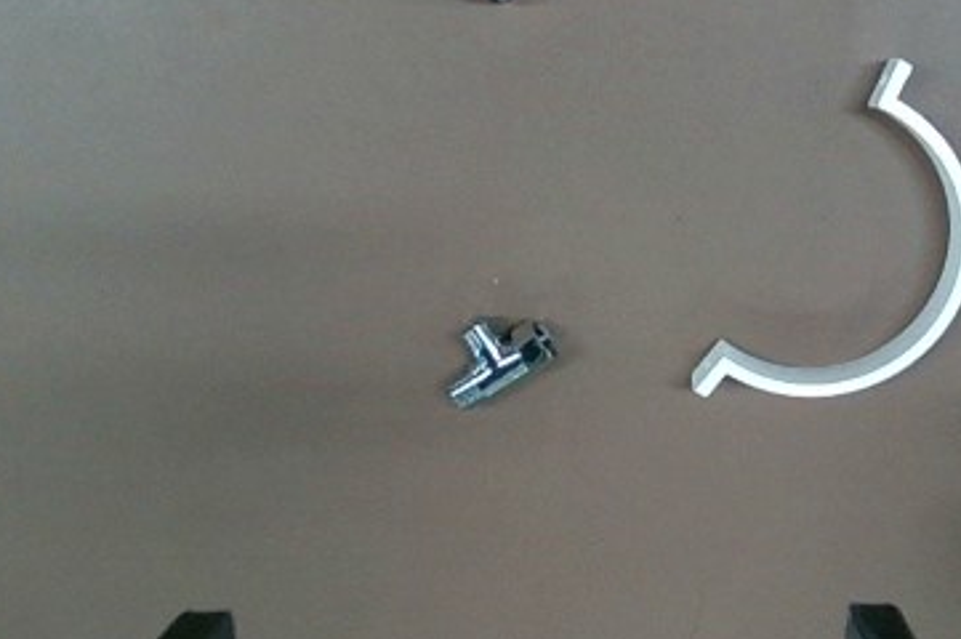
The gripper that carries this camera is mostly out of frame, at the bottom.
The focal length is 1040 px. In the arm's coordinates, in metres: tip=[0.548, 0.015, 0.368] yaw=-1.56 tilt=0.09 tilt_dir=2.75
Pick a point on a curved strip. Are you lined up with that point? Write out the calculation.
Curved strip: pixel (959, 238)
Where the gripper would land: (618, 235)
Error right in the image ~ 0.170 m
Error up in the image ~ -0.003 m
Image right, in the arm's axes = (cos(yaw), sin(yaw)) = (cos(-1.56), sin(-1.56)) = (0.011, -1.000)
Image up, in the arm's axes = (-sin(yaw), cos(yaw)) = (1.000, 0.011)
Move = error right * image right + error up * image up = 0.170 * (0.011, -1.000) + (-0.003) * (1.000, 0.011) = (-0.001, -0.170) m
New position = tip + move = (0.548, 0.015) + (-0.001, -0.170) = (0.547, -0.155) m
Length of the move = sqrt((-0.001)**2 + (-0.170)**2) = 0.170 m
Lined up (within 0.02 m)? 0.170 >= 0.02, so no
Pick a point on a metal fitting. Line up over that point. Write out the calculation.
Metal fitting: pixel (493, 363)
Where the gripper would land: (618, 235)
Error right in the image ~ -0.065 m
Error up in the image ~ -0.062 m
Image right, in the arm's axes = (cos(yaw), sin(yaw)) = (cos(-1.56), sin(-1.56)) = (0.011, -1.000)
Image up, in the arm's axes = (-sin(yaw), cos(yaw)) = (1.000, 0.011)
Move = error right * image right + error up * image up = -0.065 * (0.011, -1.000) + (-0.062) * (1.000, 0.011) = (-0.063, 0.064) m
New position = tip + move = (0.548, 0.015) + (-0.063, 0.064) = (0.485, 0.079) m
Length of the move = sqrt((-0.063)**2 + 0.064**2) = 0.090 m
Lined up before the move (within 0.02 m)? 0.090 >= 0.02, so no
